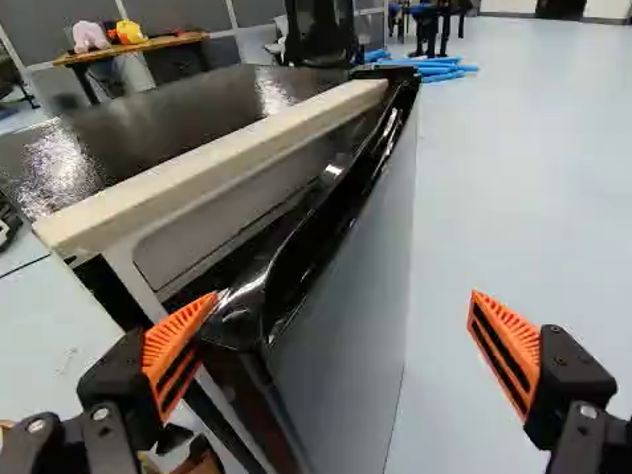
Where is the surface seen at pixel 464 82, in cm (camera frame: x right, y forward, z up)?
(147.1, 298.3, 153.1)

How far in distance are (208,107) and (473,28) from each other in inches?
274.54

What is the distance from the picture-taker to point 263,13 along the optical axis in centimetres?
289.5

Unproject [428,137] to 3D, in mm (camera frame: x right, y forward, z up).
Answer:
(774, 2096, 686)

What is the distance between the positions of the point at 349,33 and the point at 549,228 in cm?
152.7

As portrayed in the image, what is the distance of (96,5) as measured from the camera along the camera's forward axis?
2309 millimetres

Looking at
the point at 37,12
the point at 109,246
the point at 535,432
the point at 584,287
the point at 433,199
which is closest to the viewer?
the point at 535,432

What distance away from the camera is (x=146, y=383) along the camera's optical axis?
0.12 m

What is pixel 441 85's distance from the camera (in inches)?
118.08

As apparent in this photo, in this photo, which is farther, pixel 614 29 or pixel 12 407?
pixel 614 29

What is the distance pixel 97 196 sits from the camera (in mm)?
247

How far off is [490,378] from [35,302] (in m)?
1.69

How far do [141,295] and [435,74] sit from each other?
3566 millimetres

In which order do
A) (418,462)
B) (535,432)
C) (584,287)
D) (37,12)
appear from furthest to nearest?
(37,12) → (584,287) → (418,462) → (535,432)

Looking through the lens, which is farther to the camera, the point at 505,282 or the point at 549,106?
the point at 549,106

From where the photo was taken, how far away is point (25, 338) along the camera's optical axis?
1.20 metres

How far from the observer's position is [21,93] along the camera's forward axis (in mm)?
4808

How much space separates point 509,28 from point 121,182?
6917 mm

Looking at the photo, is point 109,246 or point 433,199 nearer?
point 109,246

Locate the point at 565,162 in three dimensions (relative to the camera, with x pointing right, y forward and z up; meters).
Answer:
(1.381, 1.627, 0.415)

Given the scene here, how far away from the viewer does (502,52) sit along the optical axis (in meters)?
3.79

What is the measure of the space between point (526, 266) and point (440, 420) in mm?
668

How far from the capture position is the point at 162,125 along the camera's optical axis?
374mm
